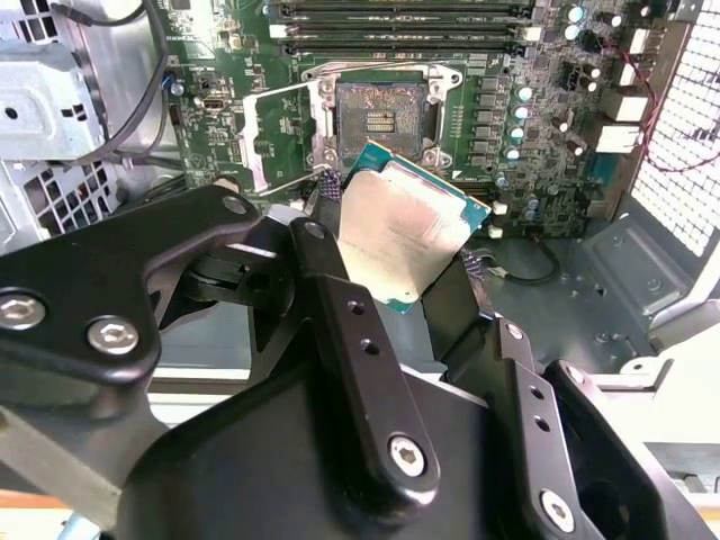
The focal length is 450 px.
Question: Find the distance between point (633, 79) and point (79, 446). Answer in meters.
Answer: Estimated: 0.324 m.

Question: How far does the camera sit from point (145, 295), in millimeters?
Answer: 70 mm, roughly.

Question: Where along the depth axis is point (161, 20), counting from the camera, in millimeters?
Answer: Its depth is about 270 mm.

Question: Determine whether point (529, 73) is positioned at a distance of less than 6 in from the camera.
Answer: no

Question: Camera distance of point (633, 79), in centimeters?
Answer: Its depth is about 26.8 cm.

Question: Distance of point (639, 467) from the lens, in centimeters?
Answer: About 8.7 cm from the camera.

